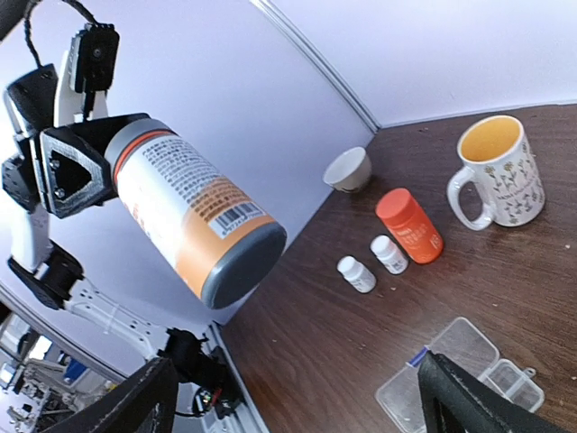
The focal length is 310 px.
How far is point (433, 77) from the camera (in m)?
0.584
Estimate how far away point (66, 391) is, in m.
0.902
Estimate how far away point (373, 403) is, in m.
0.314
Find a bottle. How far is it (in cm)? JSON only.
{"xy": [399, 211], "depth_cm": 36.2}
